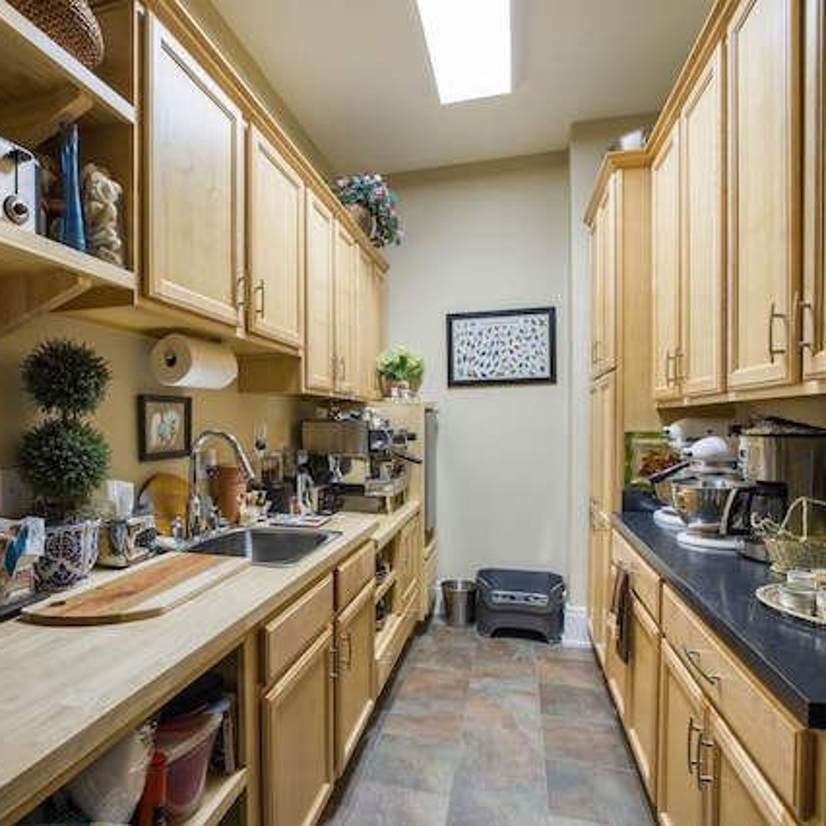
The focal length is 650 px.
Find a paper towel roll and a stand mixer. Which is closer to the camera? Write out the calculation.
Paper towel roll: at (192, 363), depth ≈ 166.2 cm
Stand mixer: at (693, 468), depth ≈ 192.8 cm
Depths: 166.2 < 192.8
Closer to the camera: paper towel roll
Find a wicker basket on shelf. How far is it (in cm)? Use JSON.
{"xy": [807, 543], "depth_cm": 140.3}
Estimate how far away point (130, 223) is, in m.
1.345
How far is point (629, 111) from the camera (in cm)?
282.5
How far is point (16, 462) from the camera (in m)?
1.358
